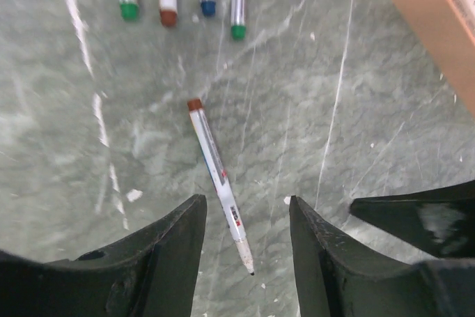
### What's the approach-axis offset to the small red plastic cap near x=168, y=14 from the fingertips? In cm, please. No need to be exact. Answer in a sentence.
That'd be 11 centimeters.

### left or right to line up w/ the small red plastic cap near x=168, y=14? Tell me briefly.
The small red plastic cap near x=168, y=14? left.

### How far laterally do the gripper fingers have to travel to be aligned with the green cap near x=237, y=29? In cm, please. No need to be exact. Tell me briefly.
1 centimeter to the left, roughly.

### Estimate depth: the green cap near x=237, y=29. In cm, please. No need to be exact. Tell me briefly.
About 20 centimeters from the camera.

